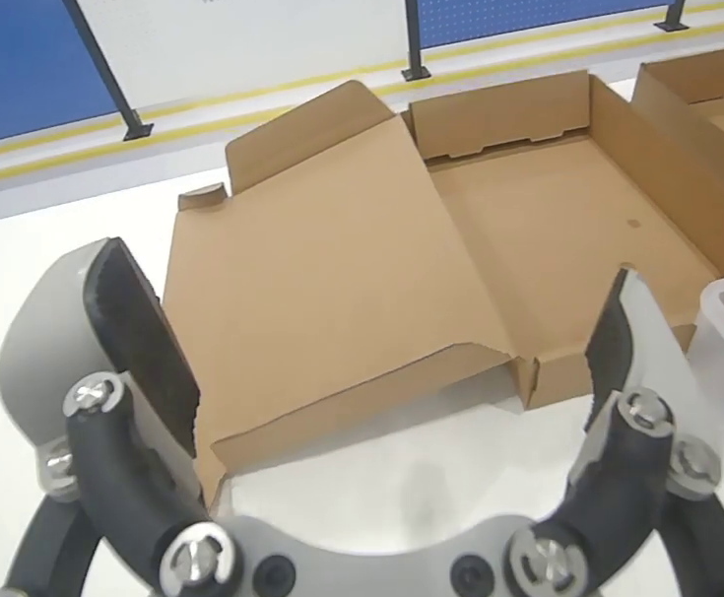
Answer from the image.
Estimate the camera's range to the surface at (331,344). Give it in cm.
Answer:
Around 34.6 cm
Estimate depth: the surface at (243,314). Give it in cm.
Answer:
Around 39.9 cm
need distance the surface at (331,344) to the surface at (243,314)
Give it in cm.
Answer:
Around 9.5 cm
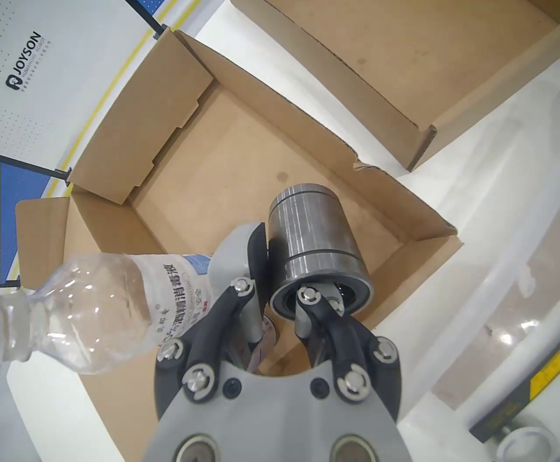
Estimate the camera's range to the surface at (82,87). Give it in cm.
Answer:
Around 145.4 cm
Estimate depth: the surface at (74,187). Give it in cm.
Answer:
Around 24.0 cm
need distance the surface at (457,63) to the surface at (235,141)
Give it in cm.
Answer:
Around 22.8 cm
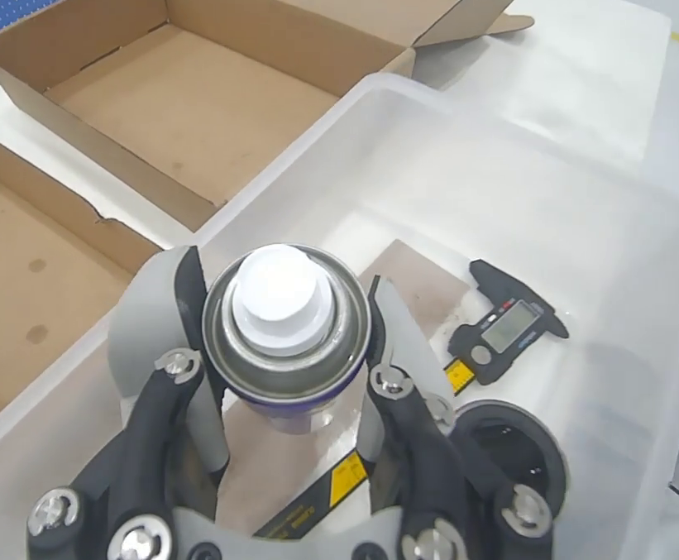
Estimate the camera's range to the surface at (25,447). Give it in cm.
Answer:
Around 13.1 cm
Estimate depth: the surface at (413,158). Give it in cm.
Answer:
Around 28.0 cm
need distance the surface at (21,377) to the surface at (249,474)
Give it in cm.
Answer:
Around 15.5 cm
